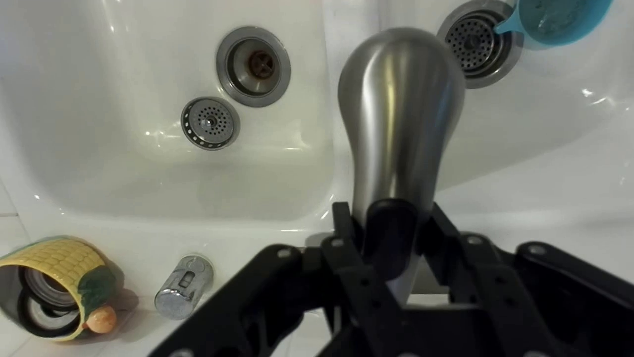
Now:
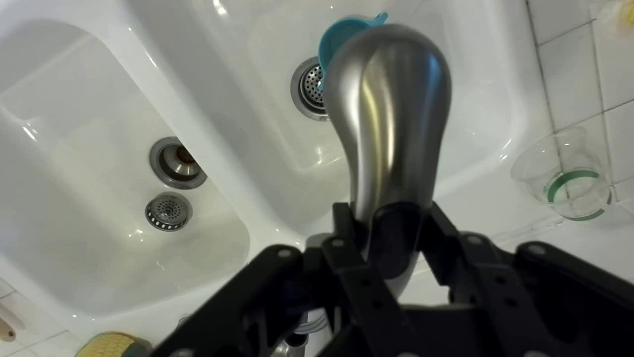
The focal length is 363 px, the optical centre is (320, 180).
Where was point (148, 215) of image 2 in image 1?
[184, 117]
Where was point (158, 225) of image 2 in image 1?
[190, 134]
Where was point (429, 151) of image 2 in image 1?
moved
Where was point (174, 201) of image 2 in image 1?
[223, 113]
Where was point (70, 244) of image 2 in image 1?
[72, 105]
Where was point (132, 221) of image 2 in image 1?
[157, 117]
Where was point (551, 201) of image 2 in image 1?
out of view
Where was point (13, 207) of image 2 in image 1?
[23, 17]
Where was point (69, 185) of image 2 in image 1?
[102, 36]
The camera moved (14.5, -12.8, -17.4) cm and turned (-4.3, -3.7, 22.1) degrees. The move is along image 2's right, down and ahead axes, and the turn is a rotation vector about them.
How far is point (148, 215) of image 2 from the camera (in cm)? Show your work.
Match in image 1: (184, 117)
Lens distortion: small
With the camera's turn undone = (184, 117) rotated by (4.3, 3.7, -22.1) degrees = (190, 142)
Shift in y = 142 − 215 = -73 px
Pixels from centre = 142 − 180 = -38 px
Depth = (focal length × move down − pixels from centre × move ahead) ÷ shift = (363 × (-12.8) − (-38) × (-17.4)) ÷ (-73) = (-4646.4 − 661.2) ÷ (-73) = -5307.6 ÷ (-73) = 72.7 cm
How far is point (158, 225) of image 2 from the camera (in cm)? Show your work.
Match in image 1: (190, 134)
Lens distortion: small
With the camera's turn undone = (190, 134) rotated by (4.3, 3.7, -22.1) degrees = (202, 155)
Shift in y = 155 − 225 = -70 px
Pixels from centre = 155 − 180 = -25 px
Depth = (focal length × move down − pixels from centre × move ahead) ÷ shift = (363 × (-12.8) − (-25) × (-17.4)) ÷ (-70) = (-4646.4 − 435) ÷ (-70) = -5081.4 ÷ (-70) = 72.6 cm
